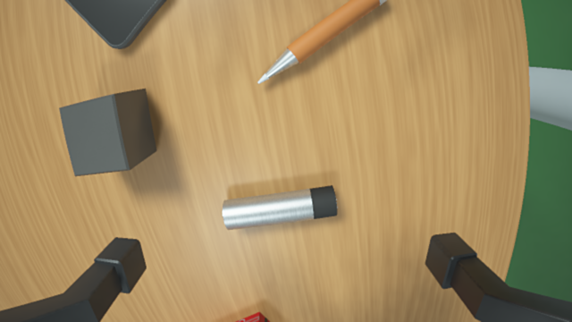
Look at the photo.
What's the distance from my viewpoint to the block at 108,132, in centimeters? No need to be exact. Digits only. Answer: 13
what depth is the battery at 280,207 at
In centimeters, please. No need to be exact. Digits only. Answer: 16
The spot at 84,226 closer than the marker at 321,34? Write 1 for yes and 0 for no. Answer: 0
